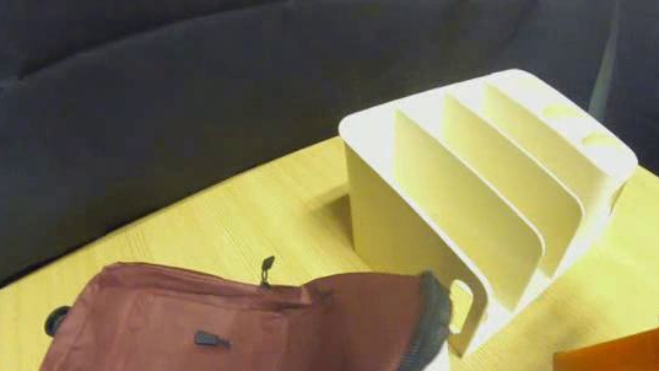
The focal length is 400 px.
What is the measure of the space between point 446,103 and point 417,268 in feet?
0.808

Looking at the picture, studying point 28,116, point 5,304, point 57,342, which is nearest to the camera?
point 57,342

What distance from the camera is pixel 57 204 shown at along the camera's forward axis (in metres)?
0.434

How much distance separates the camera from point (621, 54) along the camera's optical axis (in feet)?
2.604

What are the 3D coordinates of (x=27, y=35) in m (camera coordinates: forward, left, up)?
(0.282, 0.296, 0.193)

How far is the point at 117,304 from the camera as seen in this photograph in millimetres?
321

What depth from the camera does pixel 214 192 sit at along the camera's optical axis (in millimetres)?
597

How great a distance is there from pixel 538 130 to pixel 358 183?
0.867ft

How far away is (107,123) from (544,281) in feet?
1.869

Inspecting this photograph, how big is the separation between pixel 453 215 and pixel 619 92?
3.118 feet

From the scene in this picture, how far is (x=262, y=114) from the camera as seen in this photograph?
559 millimetres

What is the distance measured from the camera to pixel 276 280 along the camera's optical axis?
46.0cm

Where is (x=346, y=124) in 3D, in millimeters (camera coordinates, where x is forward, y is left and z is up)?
(410, -18, 73)

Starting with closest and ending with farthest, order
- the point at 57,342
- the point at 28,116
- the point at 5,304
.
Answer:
the point at 57,342 → the point at 28,116 → the point at 5,304

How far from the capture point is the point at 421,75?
658 mm

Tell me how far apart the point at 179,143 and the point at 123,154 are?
0.262 ft

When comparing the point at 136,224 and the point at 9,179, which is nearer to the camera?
the point at 9,179

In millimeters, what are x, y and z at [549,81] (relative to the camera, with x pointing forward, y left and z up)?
(817, -523, 307)

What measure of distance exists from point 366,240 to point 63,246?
0.441m

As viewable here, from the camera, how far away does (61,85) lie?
346mm

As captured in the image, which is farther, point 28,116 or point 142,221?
point 142,221

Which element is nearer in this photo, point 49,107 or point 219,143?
point 49,107

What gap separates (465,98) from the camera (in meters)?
0.503
